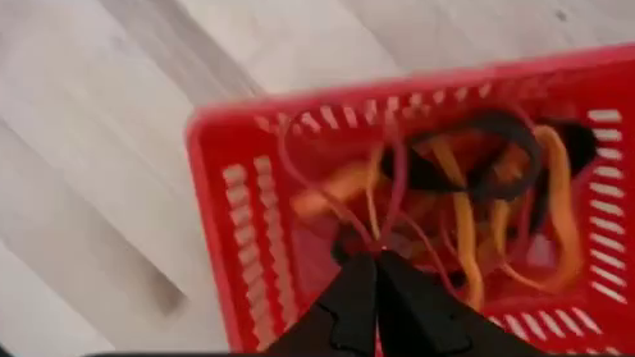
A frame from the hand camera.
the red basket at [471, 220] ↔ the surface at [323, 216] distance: 2 inches
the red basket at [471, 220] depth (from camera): 6 inches
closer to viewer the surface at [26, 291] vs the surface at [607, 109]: The surface at [607, 109]
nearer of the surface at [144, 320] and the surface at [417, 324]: The surface at [417, 324]
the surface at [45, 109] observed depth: 7 inches
